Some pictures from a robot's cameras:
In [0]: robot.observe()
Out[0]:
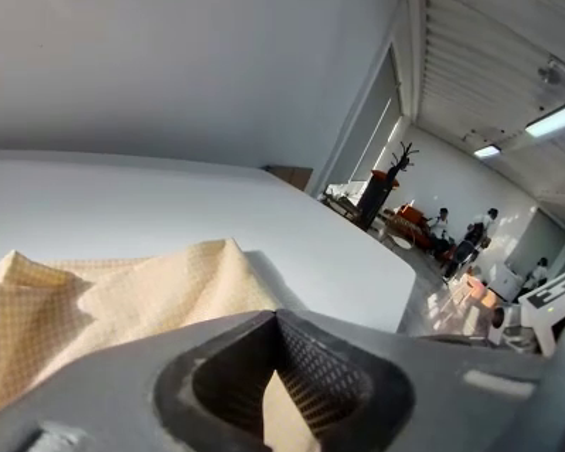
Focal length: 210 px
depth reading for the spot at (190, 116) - 57.1 cm
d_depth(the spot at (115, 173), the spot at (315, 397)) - 25.9 cm
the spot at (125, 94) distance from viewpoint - 38.8 cm
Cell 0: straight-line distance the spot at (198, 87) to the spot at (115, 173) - 37.9 cm
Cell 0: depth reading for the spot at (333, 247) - 44.3 cm
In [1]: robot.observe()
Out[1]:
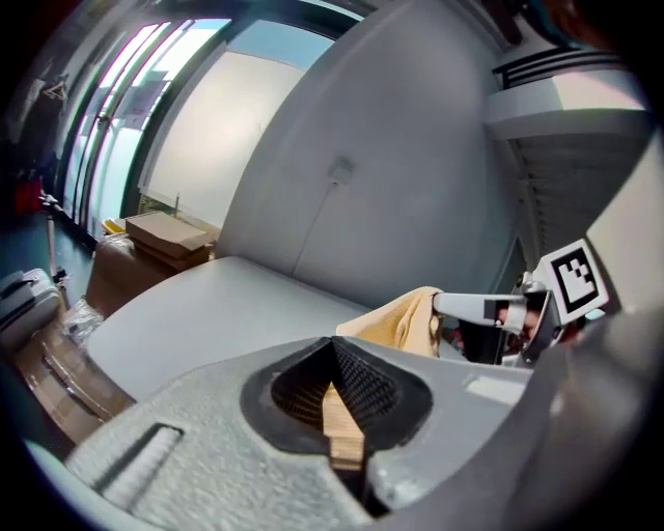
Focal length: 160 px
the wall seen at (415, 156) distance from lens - 66.4 cm
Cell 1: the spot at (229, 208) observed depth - 54.6 cm
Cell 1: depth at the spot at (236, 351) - 22.9 cm
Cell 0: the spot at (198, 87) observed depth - 53.1 cm
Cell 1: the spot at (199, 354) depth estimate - 18.4 cm
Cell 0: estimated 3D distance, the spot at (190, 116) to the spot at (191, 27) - 25.9 cm
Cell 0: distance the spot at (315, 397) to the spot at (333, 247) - 38.1 cm
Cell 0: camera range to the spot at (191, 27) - 39.8 cm
